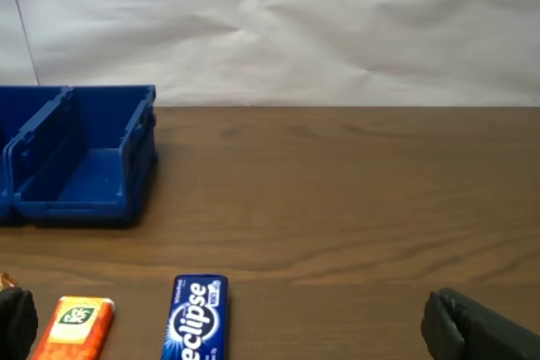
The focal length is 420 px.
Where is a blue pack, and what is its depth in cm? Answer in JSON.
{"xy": [193, 328], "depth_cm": 25.8}
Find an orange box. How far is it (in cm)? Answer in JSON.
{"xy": [70, 337], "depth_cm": 26.4}
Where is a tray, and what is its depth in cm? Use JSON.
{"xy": [85, 170], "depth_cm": 45.9}
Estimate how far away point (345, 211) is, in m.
0.402
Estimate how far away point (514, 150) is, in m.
0.506
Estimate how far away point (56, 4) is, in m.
0.540
